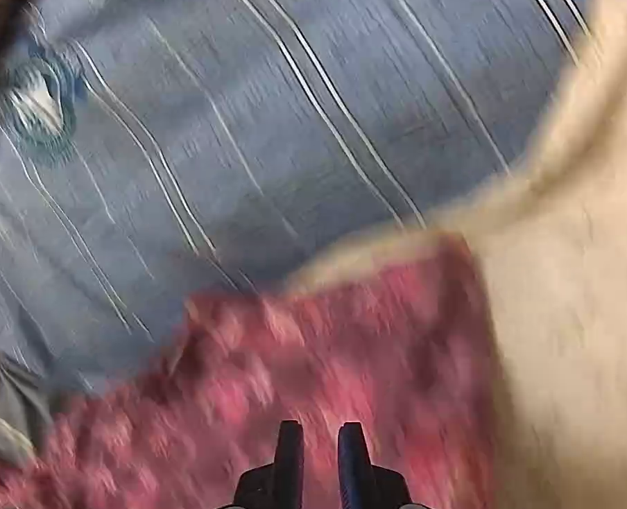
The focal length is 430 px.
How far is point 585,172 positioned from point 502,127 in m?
0.061

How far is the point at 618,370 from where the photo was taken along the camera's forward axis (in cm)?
12.8

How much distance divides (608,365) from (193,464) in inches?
9.14

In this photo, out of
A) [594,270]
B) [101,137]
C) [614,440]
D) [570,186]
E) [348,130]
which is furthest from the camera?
[101,137]

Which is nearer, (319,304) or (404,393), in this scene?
(404,393)

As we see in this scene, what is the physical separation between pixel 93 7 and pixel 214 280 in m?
0.277

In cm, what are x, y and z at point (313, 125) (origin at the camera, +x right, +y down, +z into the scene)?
(0.0, -9.1, 29.1)

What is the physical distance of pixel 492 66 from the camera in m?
0.225

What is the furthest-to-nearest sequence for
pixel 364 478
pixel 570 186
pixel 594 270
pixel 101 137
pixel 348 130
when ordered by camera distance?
pixel 101 137 → pixel 348 130 → pixel 570 186 → pixel 594 270 → pixel 364 478

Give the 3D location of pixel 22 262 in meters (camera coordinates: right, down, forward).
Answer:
(-0.394, -0.003, 0.485)

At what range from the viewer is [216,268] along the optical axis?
1.229 ft

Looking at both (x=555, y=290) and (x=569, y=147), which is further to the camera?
(x=569, y=147)

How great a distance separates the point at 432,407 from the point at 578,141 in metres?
0.170

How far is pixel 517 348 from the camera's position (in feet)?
0.552

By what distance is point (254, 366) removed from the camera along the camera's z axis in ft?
0.828

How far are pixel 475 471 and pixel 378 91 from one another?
8.94 inches

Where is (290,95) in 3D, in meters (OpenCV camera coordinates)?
(-0.016, -0.114, 0.289)

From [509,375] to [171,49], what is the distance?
323 millimetres

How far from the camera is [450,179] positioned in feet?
0.883

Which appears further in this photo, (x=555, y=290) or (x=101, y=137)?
(x=101, y=137)

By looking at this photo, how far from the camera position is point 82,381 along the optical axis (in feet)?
1.750

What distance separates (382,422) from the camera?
0.577ft

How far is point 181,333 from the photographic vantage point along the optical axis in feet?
1.043
